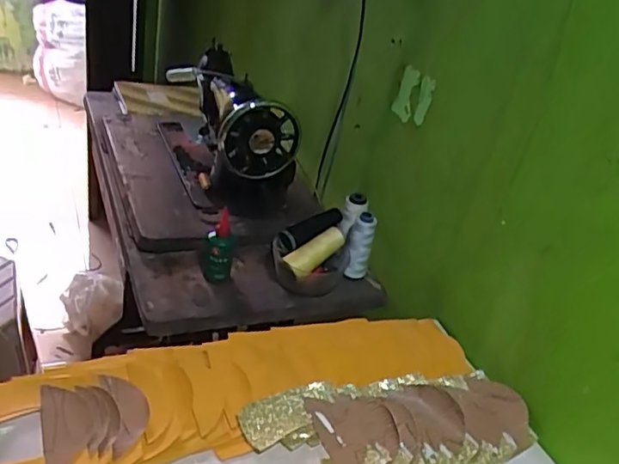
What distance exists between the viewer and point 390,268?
3.490 ft

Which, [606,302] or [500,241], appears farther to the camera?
[500,241]

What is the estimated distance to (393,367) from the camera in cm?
80.8

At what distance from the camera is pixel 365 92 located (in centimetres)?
112.0

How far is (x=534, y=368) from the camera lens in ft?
2.472

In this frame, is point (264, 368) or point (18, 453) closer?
point (18, 453)

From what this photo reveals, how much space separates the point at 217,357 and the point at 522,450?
39.1cm

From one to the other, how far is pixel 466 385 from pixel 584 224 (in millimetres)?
268

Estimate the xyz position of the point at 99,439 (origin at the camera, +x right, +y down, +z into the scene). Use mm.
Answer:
(-222, 219, 621)

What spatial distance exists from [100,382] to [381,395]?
34.1 centimetres

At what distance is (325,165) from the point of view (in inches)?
47.63

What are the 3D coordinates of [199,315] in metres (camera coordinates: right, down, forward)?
(-0.161, 0.122, 0.860)

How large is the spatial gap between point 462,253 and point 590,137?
28.5 cm

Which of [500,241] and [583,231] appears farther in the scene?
[500,241]

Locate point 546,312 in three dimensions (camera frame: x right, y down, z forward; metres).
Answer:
(0.297, 0.101, 0.737)

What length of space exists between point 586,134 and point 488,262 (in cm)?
24.0

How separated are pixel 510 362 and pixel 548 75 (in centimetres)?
37.7

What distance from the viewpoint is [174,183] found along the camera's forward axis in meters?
1.139

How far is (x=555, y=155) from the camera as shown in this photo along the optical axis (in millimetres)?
700

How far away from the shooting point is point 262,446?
66.3 centimetres

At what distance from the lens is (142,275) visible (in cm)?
90.4

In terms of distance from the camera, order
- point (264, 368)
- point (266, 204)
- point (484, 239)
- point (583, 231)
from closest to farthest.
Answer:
point (583, 231) → point (264, 368) → point (484, 239) → point (266, 204)

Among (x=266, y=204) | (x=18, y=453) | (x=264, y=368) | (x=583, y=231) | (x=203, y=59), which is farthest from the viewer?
(x=203, y=59)
